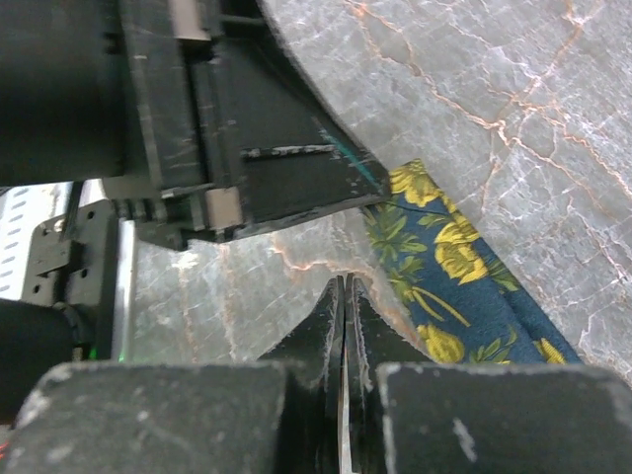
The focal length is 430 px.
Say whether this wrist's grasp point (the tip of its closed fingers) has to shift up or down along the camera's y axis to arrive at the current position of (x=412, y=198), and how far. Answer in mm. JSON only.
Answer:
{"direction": "up", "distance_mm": 33}

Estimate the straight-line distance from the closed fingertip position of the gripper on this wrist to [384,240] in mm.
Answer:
39

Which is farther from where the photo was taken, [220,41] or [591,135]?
[591,135]

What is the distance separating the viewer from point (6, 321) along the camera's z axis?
8.54 inches

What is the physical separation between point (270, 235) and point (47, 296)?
5.86 inches

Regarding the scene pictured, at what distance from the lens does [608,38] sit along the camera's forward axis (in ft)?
0.617

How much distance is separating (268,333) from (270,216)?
9.4cm

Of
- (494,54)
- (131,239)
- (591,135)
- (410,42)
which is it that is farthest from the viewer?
(131,239)

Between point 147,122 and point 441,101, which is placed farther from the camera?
point 441,101

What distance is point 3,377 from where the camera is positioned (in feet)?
0.682

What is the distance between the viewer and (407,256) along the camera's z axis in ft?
0.560

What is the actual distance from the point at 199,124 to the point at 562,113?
16.3cm

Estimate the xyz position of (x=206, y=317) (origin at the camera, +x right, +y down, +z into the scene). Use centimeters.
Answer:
(-5.7, 4.3, 23.2)

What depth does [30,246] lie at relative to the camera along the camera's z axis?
0.991 ft

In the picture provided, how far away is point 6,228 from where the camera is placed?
1.093 feet

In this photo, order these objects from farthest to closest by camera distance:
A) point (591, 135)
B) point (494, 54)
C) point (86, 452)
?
point (494, 54) → point (591, 135) → point (86, 452)

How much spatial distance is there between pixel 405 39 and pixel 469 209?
113 mm

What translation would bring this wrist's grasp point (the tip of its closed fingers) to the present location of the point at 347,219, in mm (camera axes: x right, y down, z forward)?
(5, -26, 67)

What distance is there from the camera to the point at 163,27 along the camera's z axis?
97 millimetres

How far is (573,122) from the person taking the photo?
18.2cm

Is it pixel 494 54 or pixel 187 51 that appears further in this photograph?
pixel 494 54

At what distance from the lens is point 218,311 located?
0.756 ft

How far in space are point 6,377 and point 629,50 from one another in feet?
1.064

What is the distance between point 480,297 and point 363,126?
11.7 centimetres

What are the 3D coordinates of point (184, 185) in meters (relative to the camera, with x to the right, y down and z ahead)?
(-0.030, -0.012, 0.099)

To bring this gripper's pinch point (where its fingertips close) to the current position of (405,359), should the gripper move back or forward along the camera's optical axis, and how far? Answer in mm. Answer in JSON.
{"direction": "back", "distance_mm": 71}

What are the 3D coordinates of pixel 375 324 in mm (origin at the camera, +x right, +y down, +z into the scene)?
(14, 21, 100)
